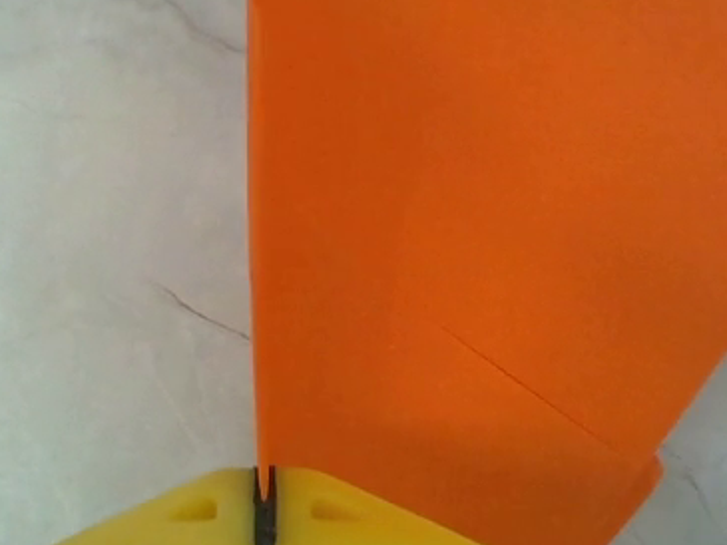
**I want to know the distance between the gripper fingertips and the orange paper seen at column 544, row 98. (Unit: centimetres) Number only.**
8.4

